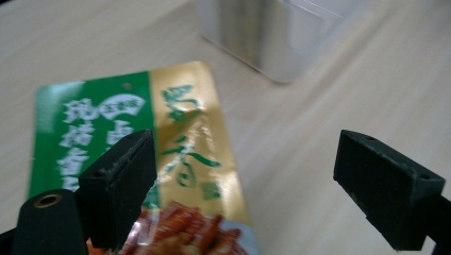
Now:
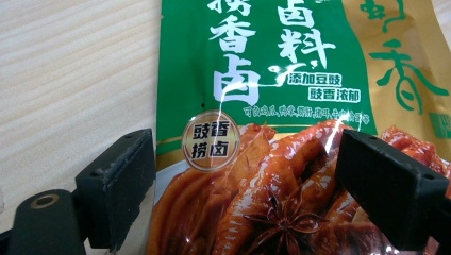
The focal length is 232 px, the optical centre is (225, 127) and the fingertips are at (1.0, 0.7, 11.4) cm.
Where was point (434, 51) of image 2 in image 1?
[216, 134]
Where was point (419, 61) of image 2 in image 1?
[200, 146]
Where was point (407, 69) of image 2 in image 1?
[187, 156]
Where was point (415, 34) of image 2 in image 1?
[203, 126]
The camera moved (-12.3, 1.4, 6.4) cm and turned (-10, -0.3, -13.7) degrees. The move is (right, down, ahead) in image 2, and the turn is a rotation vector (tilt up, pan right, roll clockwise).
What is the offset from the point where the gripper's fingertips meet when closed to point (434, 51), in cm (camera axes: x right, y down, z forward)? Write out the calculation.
Same point in image 1: (216, 134)
Lens distortion: small
Corrected for the turn = (216, 134) rotated by (10, 0.3, 13.7) degrees = (221, 91)
Disparity in x = 221 - 434 = -213 px
Pixels from centre = 221 - 225 = -4 px
Depth = (focal length × move right - pixels from centre × move ahead) / disparity = (232 × (-12.3) - (-4) × 6.4) / (-213) = (-2853.6 - (-25.6)) / (-213) = -2828 / (-213) = 13.3 cm
Right of the camera = (x - centre x) × depth / focal length = (434 - 225) × 13.3 / 232 = 12.0 cm
Down from the camera = (y - centre y) × depth / focal length = (51 - 127) × 13.3 / 232 = -4.4 cm
From the fingertips = (right, down, depth) - fingertips = (12.0, -4.4, 13.3) - (1.0, 0.7, 11.4) = (11.0, -5.1, 1.9) cm
Between the fingers? no
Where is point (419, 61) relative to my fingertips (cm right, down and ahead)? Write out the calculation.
Same point in image 1: (200, 146)
Lens distortion: small
Corrected for the turn = (200, 146) rotated by (10, 0.3, 13.7) degrees = (202, 99)
Disparity in x = 202 - 419 = -217 px
Pixels from centre = 202 - 225 = -23 px
Depth = (focal length × move right - pixels from centre × move ahead) / disparity = (232 × (-12.3) - (-23) × 6.4) / (-217) = (-2853.6 - (-147.2)) / (-217) = -2706.4 / (-217) = 12.5 cm
Right of the camera ≈ 10.6 cm
Down from the camera ≈ -3.6 cm
From the fingertips = (right, down, depth) - fingertips = (10.6, -3.6, 12.5) - (1.0, 0.7, 11.4) = (9.6, -4.3, 1.1) cm
Between the fingers? no
